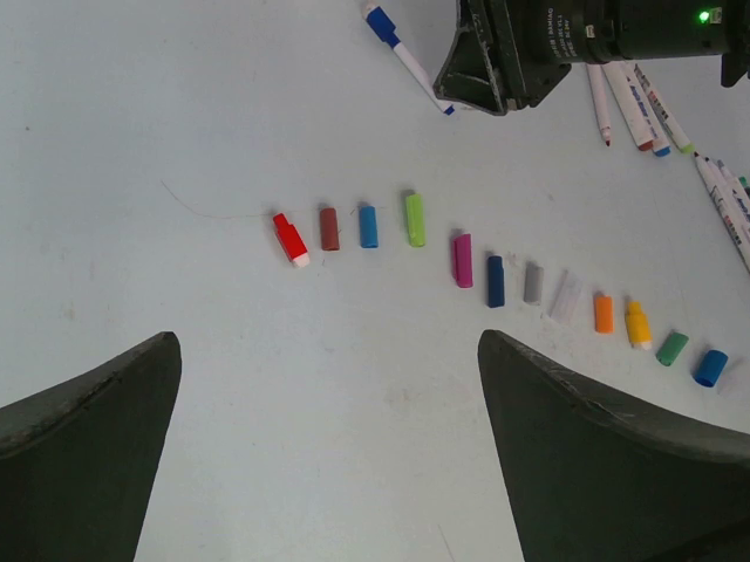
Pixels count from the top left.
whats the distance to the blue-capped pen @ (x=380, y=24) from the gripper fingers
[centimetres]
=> roughly 34.7 cm
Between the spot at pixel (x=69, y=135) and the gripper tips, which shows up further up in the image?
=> In the image, the spot at pixel (x=69, y=135) appears further up.
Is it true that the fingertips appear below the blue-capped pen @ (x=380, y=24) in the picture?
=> Yes.
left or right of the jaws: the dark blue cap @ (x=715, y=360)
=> Right for the dark blue cap @ (x=715, y=360).
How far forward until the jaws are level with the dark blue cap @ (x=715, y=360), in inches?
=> Roughly 5.5 in.
